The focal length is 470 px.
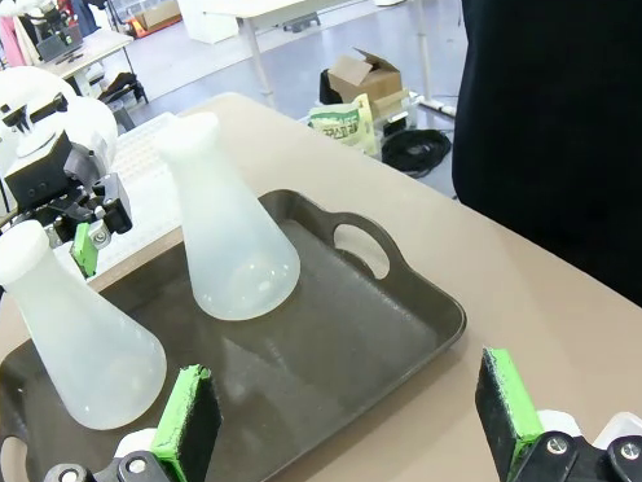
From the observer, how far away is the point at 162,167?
2.299 feet

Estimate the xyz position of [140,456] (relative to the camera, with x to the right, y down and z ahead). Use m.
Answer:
(-0.041, 0.048, 0.092)

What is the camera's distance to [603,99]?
333mm

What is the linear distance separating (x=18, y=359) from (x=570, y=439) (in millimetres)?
501

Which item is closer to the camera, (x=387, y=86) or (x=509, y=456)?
(x=509, y=456)

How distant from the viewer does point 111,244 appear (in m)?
0.56

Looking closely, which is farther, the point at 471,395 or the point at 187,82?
the point at 187,82

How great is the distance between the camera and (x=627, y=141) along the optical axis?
0.34 m

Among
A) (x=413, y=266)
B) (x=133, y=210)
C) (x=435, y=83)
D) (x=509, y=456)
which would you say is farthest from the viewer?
(x=435, y=83)

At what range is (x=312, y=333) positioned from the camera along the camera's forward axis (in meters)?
0.38

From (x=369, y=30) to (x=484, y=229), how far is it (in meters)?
4.28

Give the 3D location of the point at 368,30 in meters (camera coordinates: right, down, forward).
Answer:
(0.440, -2.035, 4.209)

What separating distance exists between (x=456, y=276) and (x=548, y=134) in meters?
0.16

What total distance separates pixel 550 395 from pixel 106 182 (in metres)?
0.36

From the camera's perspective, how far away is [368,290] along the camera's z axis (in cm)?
40.8

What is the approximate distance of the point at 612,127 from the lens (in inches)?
13.37

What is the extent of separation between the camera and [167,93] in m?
3.91

